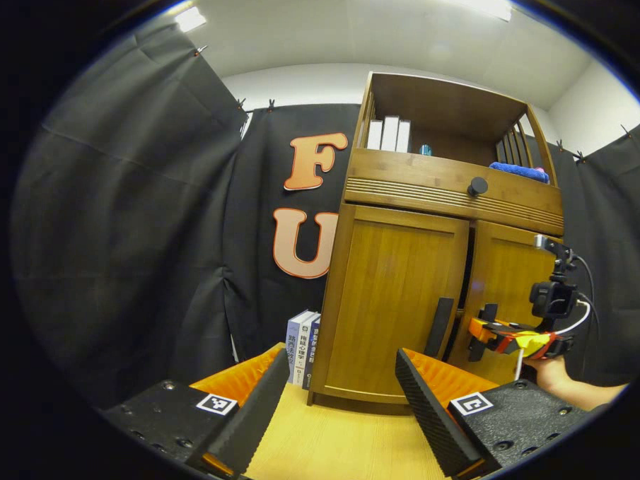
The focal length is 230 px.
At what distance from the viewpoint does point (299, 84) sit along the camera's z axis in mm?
1523

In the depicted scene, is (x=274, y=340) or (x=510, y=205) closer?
(x=510, y=205)

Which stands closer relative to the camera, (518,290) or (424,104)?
(518,290)

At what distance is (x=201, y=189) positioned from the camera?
2.695 ft

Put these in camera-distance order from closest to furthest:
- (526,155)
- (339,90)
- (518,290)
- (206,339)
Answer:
(518,290) < (526,155) < (206,339) < (339,90)

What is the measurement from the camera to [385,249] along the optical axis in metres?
0.43

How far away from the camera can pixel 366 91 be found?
541 millimetres

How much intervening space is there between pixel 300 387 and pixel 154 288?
608mm

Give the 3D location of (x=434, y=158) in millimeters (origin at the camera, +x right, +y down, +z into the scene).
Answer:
(249, -207, 425)

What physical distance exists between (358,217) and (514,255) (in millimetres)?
360

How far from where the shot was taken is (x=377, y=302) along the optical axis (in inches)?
16.43

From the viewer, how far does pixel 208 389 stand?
0.08 metres

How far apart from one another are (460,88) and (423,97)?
15.5 centimetres

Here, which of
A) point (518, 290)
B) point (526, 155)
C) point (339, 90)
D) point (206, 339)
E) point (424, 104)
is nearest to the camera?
point (518, 290)

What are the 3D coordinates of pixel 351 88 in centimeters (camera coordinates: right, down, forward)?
(20.2, -136.1, 140.5)

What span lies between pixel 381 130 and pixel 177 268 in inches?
34.41

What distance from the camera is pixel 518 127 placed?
0.50m

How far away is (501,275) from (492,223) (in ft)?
0.42

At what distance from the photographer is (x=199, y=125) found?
28.58 inches

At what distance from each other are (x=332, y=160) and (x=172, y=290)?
87.1 cm

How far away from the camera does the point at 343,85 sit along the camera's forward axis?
141.3 centimetres

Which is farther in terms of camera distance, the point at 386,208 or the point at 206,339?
the point at 206,339

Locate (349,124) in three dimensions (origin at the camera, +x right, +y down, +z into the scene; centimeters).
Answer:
(12.3, -60.8, 92.0)
